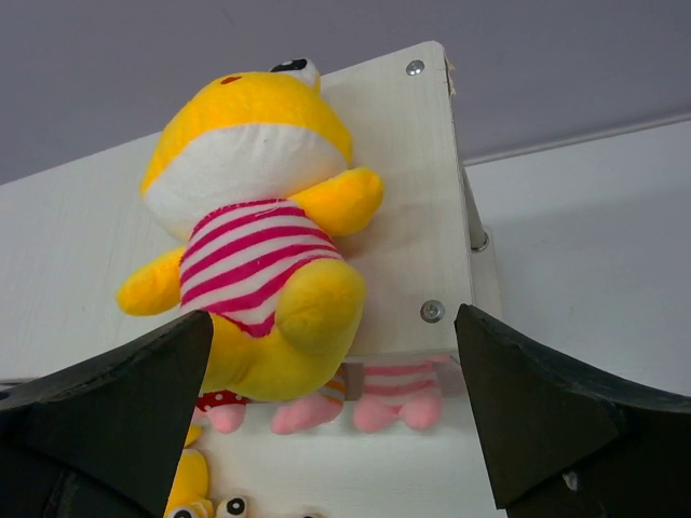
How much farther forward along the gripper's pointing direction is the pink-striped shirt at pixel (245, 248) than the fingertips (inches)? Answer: The pink-striped shirt at pixel (245, 248): 1.7 in.
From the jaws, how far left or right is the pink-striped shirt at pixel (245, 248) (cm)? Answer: Just about 3.9 cm to the left.
